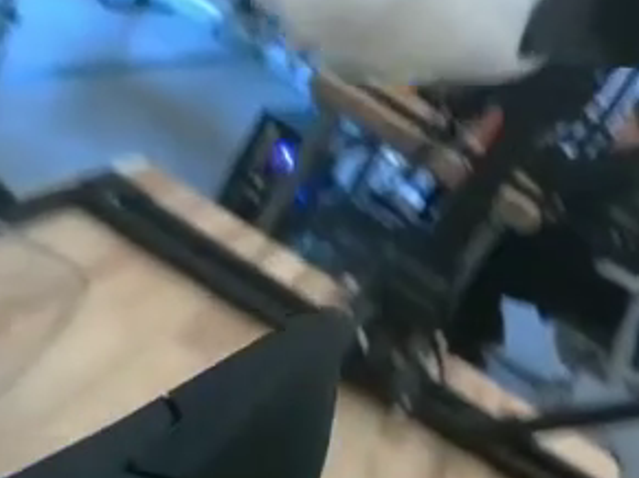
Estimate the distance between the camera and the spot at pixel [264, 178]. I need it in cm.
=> Approx. 265.7 cm.
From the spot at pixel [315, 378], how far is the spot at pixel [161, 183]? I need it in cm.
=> Approx. 90.5 cm.
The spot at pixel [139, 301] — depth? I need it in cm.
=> Approx. 73.9 cm.
